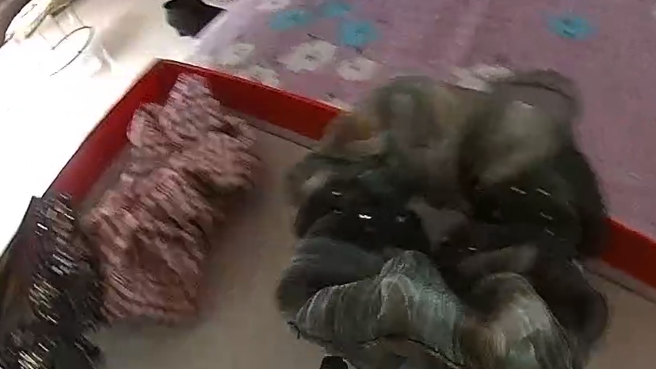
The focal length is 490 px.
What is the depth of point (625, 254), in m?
0.143
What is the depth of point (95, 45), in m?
1.752
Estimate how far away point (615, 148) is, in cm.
18.5
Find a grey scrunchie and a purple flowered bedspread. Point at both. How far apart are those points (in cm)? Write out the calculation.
Grey scrunchie: pixel (448, 238), depth ≈ 12.2 cm
Purple flowered bedspread: pixel (646, 16), depth ≈ 21.9 cm
Offset across the image ≈ 17.3 cm
Depth offset = 21.9 − 12.2 = 9.7 cm
Total distance = √(offset across the image² + depth offset²) = √(17.3² + 9.7²) = 19.8 cm
